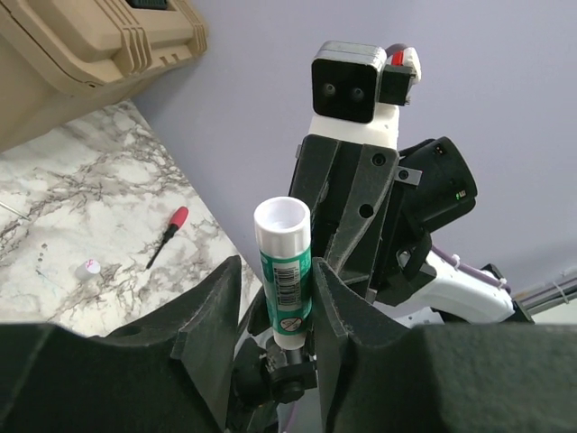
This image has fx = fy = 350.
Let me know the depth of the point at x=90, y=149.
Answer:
Maybe 56.0 centimetres.
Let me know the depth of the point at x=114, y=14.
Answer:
Maybe 37.5 centimetres.
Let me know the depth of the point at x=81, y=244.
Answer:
Maybe 45.7 centimetres.
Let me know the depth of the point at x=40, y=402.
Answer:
Maybe 3.6 centimetres.
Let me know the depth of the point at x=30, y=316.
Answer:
Maybe 36.2 centimetres.
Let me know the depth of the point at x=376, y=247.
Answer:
Maybe 21.0 centimetres.
